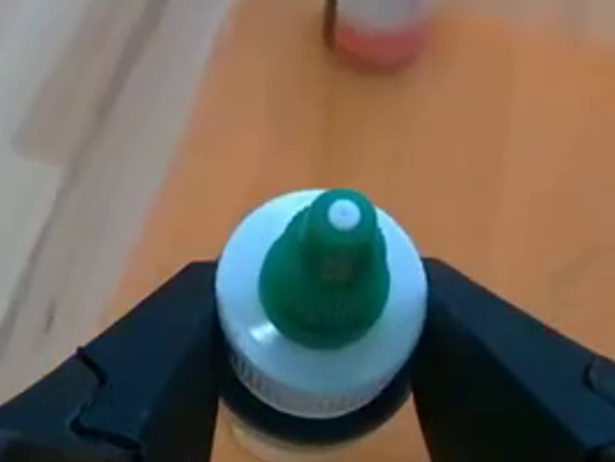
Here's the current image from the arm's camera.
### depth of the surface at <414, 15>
23.2 cm

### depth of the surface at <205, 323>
8.7 cm

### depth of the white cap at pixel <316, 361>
9.1 cm

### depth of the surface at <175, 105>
24.6 cm

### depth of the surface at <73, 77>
24.7 cm

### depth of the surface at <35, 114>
24.1 cm

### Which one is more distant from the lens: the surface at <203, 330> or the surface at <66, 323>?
The surface at <66, 323>

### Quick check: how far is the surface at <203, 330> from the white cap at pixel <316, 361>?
1.5 cm

